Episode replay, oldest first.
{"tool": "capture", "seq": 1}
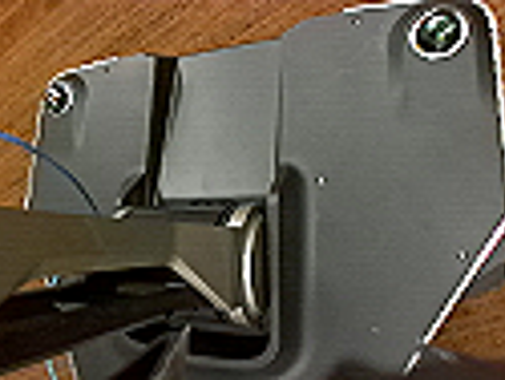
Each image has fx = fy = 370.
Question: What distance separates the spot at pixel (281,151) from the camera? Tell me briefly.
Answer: Estimated at 43.5 centimetres.

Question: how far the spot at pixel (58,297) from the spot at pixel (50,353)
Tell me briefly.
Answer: About 8.4 centimetres.

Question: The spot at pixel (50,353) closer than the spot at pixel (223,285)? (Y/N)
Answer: Y

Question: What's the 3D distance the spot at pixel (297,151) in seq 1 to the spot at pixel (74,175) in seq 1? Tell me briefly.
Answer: Around 33.9 centimetres.

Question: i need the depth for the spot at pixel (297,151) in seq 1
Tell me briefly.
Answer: 42.9 centimetres.

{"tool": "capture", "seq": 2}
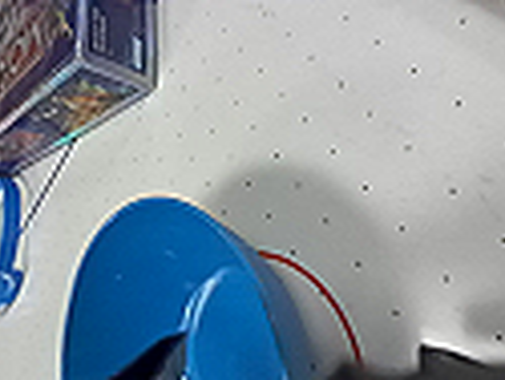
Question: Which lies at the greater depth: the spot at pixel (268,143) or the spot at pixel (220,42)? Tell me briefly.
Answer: That would be the spot at pixel (220,42).

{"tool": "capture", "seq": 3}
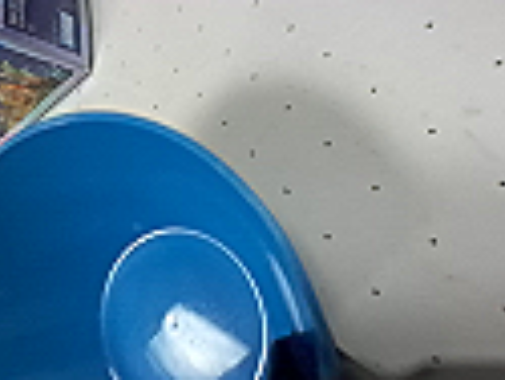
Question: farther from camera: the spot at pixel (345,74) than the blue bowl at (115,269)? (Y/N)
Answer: N

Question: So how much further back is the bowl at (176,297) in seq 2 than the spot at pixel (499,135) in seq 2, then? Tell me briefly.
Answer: Around 8.4 centimetres deeper.

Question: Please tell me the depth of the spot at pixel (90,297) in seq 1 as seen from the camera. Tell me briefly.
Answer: 27.4 centimetres from the camera.

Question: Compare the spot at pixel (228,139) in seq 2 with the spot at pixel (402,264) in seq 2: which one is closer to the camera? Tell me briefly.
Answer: The spot at pixel (402,264) in seq 2 is nearer the lens.

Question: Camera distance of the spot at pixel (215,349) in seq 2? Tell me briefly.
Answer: Around 21.1 centimetres.

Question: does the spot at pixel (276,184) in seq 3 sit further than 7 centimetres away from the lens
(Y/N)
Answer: Y

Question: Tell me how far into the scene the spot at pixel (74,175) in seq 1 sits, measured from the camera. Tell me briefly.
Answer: About 54.3 centimetres.

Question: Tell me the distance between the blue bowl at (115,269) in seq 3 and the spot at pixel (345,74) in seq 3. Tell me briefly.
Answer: I get 13.2 centimetres.

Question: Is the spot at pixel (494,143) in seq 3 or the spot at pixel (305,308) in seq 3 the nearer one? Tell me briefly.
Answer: Looks like the spot at pixel (305,308) in seq 3.

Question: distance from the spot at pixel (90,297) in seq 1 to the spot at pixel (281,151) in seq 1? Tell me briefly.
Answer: That's roughly 25.7 centimetres.

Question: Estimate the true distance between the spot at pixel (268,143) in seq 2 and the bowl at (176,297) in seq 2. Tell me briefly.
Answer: ~10.8 centimetres

